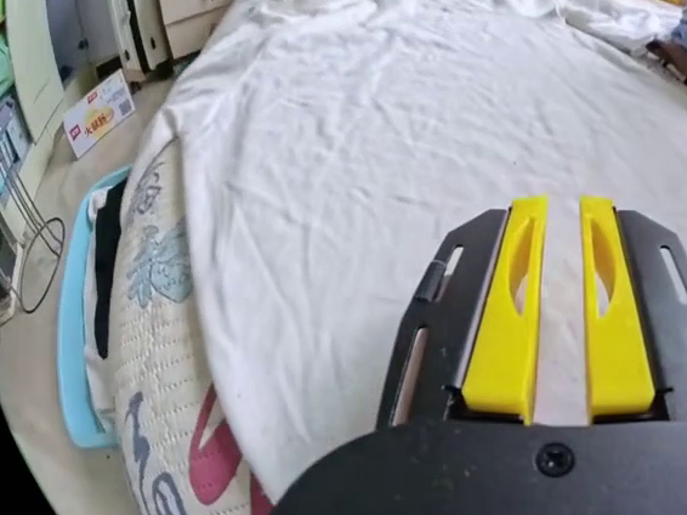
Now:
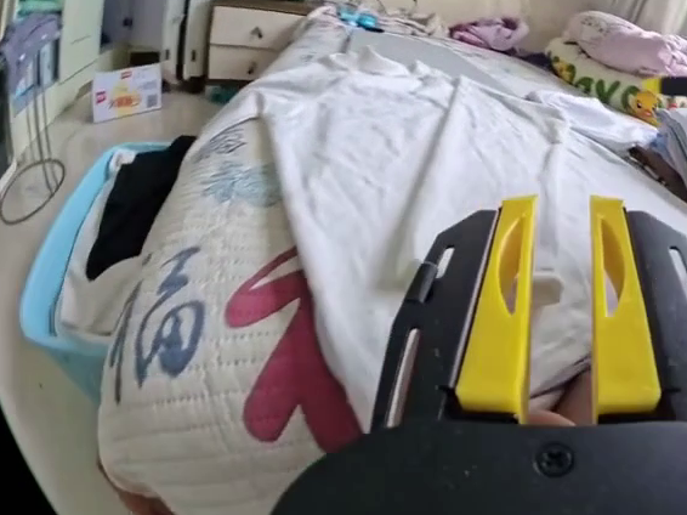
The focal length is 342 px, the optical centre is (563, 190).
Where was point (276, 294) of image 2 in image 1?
[224, 453]
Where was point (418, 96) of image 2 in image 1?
[370, 28]
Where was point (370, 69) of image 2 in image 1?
[310, 9]
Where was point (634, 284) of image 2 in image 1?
moved
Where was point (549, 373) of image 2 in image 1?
hidden
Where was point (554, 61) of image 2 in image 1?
out of view
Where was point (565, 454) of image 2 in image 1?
on the gripper
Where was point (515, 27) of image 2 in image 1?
out of view
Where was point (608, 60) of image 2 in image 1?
out of view
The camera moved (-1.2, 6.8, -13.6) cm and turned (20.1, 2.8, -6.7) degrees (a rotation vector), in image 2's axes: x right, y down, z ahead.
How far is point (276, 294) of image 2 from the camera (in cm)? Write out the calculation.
In image 1: (224, 453)
Lens distortion: too large to triangulate
Estimated depth ≈ 16.4 cm
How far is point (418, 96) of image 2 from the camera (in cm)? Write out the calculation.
In image 1: (370, 28)
Lens distortion: too large to triangulate
Estimated depth ≈ 62.0 cm
